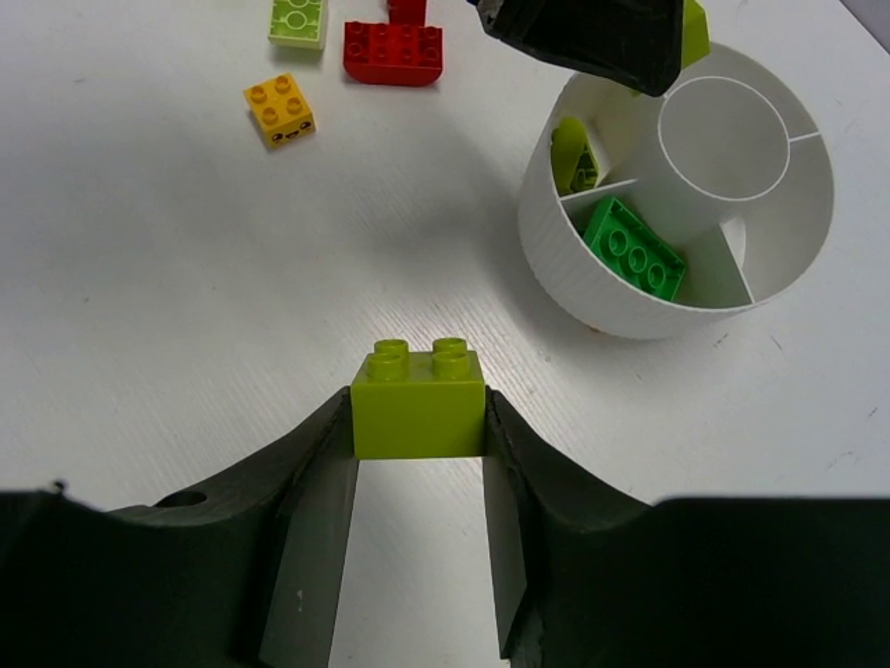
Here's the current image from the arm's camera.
Find the true width of the yellow-green lego @ x=419, y=402. (in cm) Reply in plain English.
Answer: Close to 3.1 centimeters.
open gripper how much for the yellow-orange lego @ x=282, y=112? (in cm) Reply in plain English.
Answer: It's about 3.1 centimeters across.
Which lies at the greater depth: the yellow-green lego @ x=419, y=402 or the square light green lego @ x=298, y=24? Reply in plain English.
Answer: The more distant is the square light green lego.
What depth would a depth sensor at the camera report for the yellow-orange lego @ x=282, y=112? (in cm) Reply in plain English.
Answer: The depth is 33.0 centimeters.
